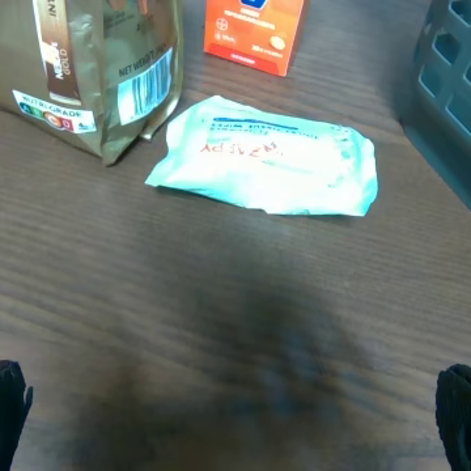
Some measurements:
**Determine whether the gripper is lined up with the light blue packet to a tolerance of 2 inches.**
yes

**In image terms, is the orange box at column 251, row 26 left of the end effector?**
no

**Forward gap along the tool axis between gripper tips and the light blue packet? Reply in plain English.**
6.2 inches more.

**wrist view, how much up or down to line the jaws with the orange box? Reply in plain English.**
Approximately 2.9 inches up.

